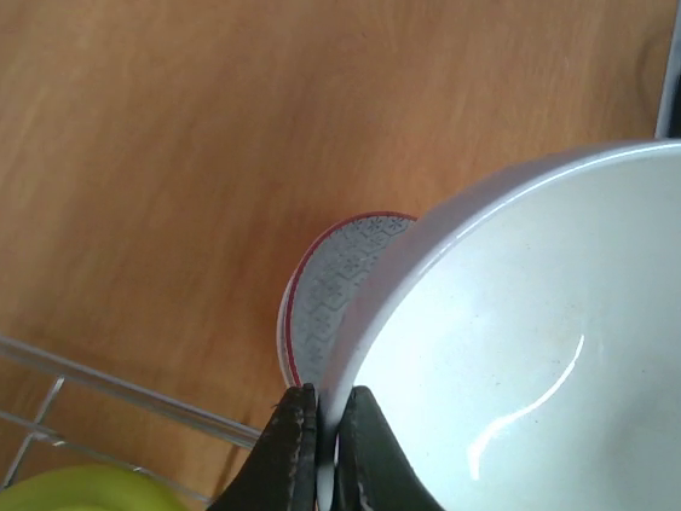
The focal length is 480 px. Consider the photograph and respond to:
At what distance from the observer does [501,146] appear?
1.067 ft

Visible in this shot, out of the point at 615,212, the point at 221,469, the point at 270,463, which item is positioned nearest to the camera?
the point at 270,463

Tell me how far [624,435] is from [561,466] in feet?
0.07

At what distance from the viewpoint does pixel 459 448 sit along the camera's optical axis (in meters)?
0.13

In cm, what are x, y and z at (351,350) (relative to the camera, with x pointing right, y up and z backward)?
(0.2, -1.6, -8.2)

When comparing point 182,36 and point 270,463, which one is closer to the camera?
point 270,463

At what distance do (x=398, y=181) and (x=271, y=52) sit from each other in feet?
0.39

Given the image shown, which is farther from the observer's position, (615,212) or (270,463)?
(615,212)

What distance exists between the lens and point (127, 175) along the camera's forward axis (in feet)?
0.89

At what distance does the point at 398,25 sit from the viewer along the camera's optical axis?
0.33 meters

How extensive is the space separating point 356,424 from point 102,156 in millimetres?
258

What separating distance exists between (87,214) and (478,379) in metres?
0.23

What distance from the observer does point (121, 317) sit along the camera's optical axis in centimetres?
25.8

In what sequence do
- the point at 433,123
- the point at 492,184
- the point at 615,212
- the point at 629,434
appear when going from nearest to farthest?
1. the point at 492,184
2. the point at 615,212
3. the point at 629,434
4. the point at 433,123

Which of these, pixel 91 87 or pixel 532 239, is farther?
pixel 91 87

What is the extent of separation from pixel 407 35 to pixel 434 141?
80 mm

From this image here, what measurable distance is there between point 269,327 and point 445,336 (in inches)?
6.50

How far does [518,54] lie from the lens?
34.2 centimetres

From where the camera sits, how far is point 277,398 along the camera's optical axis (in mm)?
267

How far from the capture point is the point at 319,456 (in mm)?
81

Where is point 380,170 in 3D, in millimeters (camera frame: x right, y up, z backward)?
(25, 54, -304)

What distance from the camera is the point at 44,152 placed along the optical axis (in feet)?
0.87

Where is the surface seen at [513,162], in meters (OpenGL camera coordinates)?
(0.118, 0.064, -0.325)
